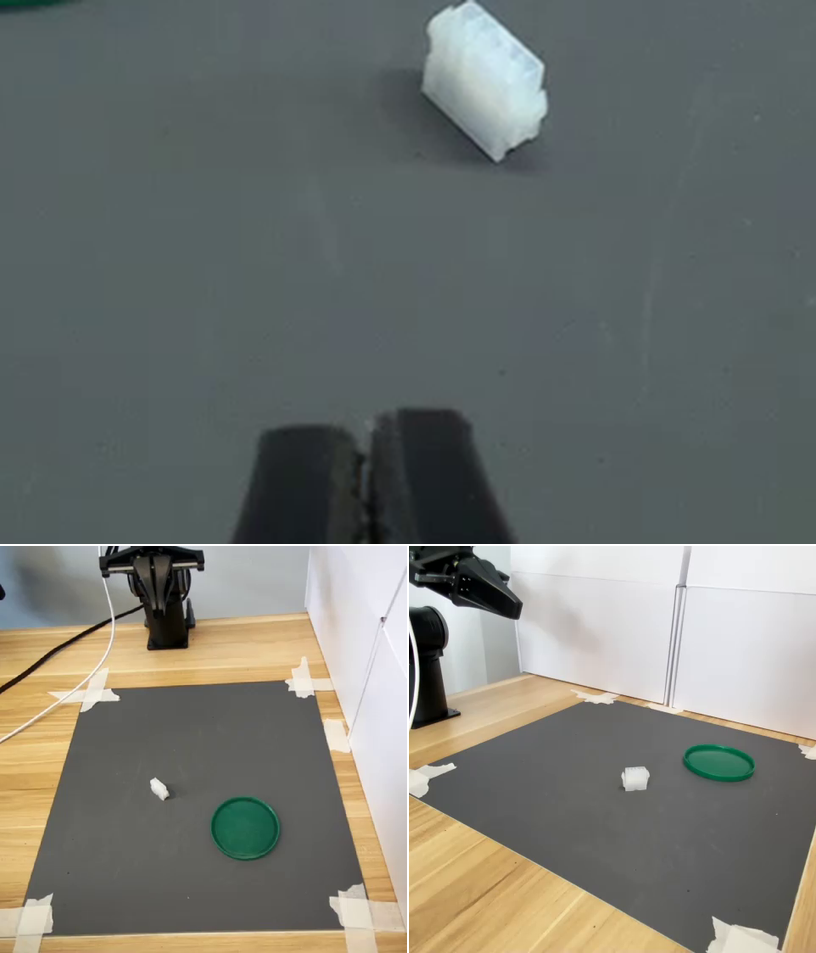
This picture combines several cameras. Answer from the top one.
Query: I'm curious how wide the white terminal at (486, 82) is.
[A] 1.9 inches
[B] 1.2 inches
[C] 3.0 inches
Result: B
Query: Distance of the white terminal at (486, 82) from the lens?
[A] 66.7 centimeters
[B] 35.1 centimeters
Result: B
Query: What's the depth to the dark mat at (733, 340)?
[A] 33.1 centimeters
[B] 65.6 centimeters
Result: A
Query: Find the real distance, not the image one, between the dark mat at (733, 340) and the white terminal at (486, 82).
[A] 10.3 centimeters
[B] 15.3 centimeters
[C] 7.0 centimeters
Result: C
